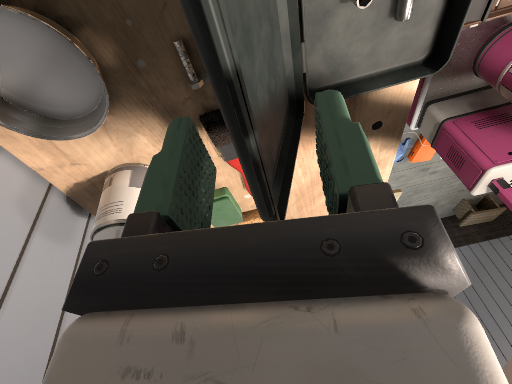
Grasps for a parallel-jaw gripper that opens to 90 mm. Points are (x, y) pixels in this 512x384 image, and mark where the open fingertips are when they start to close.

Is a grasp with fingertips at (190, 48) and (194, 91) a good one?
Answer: No

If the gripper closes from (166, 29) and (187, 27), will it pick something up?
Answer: No

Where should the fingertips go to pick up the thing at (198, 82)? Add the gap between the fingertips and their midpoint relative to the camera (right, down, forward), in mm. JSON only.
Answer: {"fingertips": [[175, 65], [201, 60]], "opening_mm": 33, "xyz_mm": [-83, -158, 324]}

